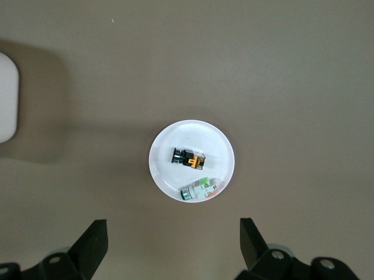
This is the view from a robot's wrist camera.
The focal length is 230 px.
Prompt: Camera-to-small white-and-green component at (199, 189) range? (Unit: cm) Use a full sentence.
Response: From the viewpoint of this photo, the small white-and-green component at (199, 189) is 47.8 cm away.

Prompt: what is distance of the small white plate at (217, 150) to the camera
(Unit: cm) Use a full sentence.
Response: Measured from the camera, the small white plate at (217, 150) is 48.7 cm away.

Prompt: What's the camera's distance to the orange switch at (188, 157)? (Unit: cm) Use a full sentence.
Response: The depth of the orange switch at (188, 157) is 46.4 cm.

